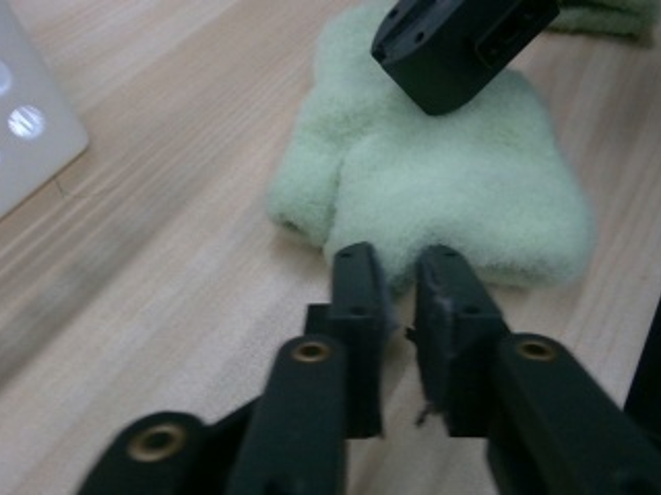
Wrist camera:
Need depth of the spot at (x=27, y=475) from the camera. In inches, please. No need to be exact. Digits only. 4
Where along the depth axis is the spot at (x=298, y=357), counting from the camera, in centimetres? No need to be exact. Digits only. 7
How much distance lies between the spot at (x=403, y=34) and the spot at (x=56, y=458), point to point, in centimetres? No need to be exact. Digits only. 12
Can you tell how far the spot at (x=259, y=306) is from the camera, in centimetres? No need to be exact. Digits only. 12
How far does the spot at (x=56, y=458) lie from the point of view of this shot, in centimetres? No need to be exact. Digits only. 11
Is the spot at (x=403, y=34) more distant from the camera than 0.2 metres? no
